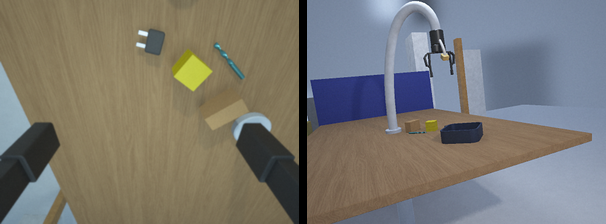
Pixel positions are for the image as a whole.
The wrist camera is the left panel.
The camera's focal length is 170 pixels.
### How far ahead of your fingertips is the drill bit at pixel (229, 62), counting only the way the gripper faces in inches? Number only.
10.7

### Is the charger at pixel (152, 41) less than 5in from where the fingers end? Yes or no?
No.

### Estimate how much forward motion is left before the fingertips draw level with the cube at pixel (190, 70). Report lengths in inches. Number only.
9.1

### Estimate how far the cube at pixel (190, 70) sits to the left or right of the gripper tips. Report lengths in inches. Number only. Use signs: + is right.
3.1

### Is the box at pixel (223, 108) left or right of the gripper, and by how much in inches? Number only. Positive means right.
6.1

### How far laterally do the gripper fingers have to travel to be aligned with the drill bit at pixel (229, 62) in inches? Number only. Positive means right.
6.6

### How much further along its pointing direction must the tool tip go to reach the level of the box at pixel (223, 108) in inches? Number only.
8.8

